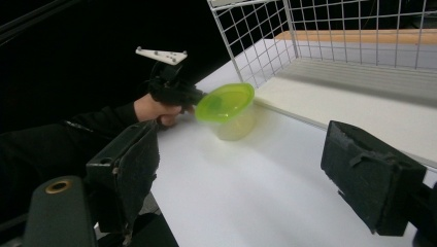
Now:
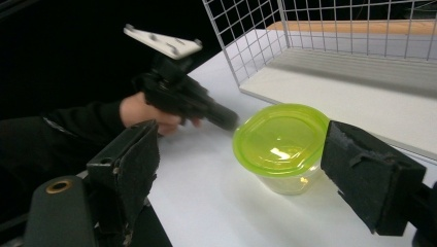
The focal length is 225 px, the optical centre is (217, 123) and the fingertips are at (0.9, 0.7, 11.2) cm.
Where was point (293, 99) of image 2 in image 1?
[301, 109]
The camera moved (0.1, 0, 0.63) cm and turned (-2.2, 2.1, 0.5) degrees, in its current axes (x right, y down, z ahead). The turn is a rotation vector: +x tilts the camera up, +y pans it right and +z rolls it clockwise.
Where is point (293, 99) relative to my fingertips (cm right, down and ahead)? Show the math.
In image 1: (301, 109)
Lens distortion: small
Corrected for the turn = (301, 109) rotated by (2.2, -2.1, -0.5) degrees = (292, 100)
Parallax in x = 292 − 293 = -1 px, too small to triangulate
Depth by eye ≈ 35.1 cm
Right of the camera = (x − centre x) × depth / focal length = (293 − 217) × 35.1 / 225 = 11.9 cm
Down from the camera = (y − centre y) × depth / focal length = (99 − 123) × 35.1 / 225 = -3.7 cm
From the fingertips = (right, down, depth) − fingertips = (11.9, -3.7, 35.1) − (0.9, 0.7, 11.2) = (11.0, -4.4, 23.9) cm
Is that point where the fingertips would close? no
